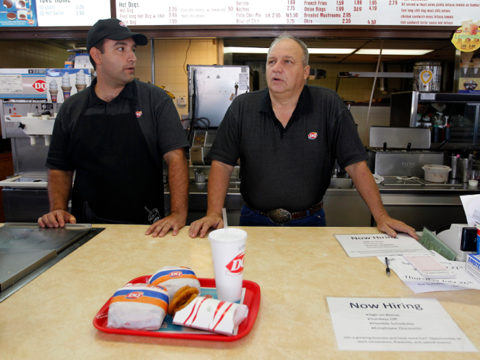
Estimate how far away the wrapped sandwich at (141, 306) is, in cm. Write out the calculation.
Opposite edges: (108, 307), (167, 306)
Real span: about 13.0 cm
Span in pixels = sqrt((167 - 108)^2 + (307 - 306)^2) = 59 px
Focal length: about 350 px
Depth = focal length * real span / span in pixels = 350 * 13.0 / 59 = 77.1 cm
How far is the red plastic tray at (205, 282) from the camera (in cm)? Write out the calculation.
Opposite edges: (104, 304), (258, 312)
Real span: about 34.5 cm
Span in pixels = sqrt((258 - 104)^2 + (312 - 304)^2) = 154 px
Depth = focal length * real span / span in pixels = 350 * 34.5 / 154 = 78.4 cm
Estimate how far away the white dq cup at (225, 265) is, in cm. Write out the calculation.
Opposite edges: (229, 228), (222, 300)
Real span: about 17.1 cm
Span in pixels = sqrt((229 - 222)^2 + (300 - 228)^2) = 72 px
Depth = focal length * real span / span in pixels = 350 * 17.1 / 72 = 83.1 cm
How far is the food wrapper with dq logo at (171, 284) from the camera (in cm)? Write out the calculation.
Opposite edges: (149, 283), (199, 283)
Real span: about 12.6 cm
Span in pixels = 199 - 149 = 50 px
Depth = focal length * real span / span in pixels = 350 * 12.6 / 50 = 88.2 cm
